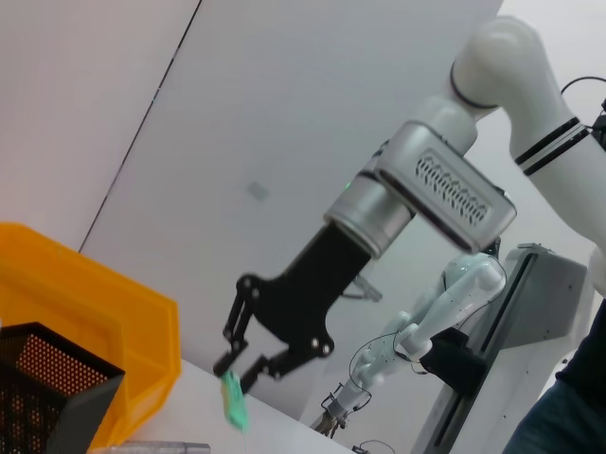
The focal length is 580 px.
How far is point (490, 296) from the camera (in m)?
1.871
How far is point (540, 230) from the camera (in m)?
2.463
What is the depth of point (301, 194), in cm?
83.6
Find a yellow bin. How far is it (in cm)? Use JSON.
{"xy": [55, 288], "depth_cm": 43.4}
